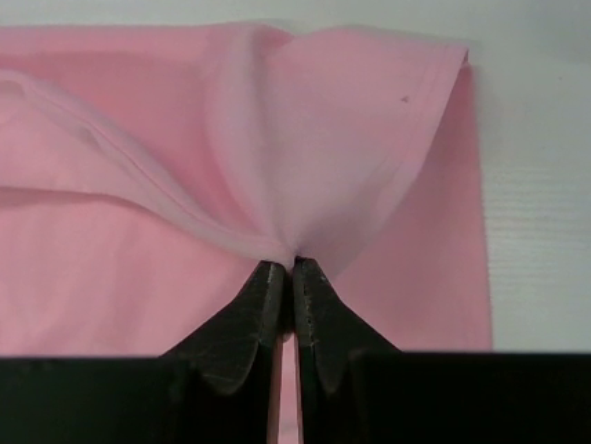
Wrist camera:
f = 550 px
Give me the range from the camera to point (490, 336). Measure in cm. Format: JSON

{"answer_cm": 29.0}

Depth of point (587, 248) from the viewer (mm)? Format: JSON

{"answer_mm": 288}

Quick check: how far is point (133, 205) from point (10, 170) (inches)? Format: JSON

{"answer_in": 2.9}

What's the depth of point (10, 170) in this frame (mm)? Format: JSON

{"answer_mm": 307}

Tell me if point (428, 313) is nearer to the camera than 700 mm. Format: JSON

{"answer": true}

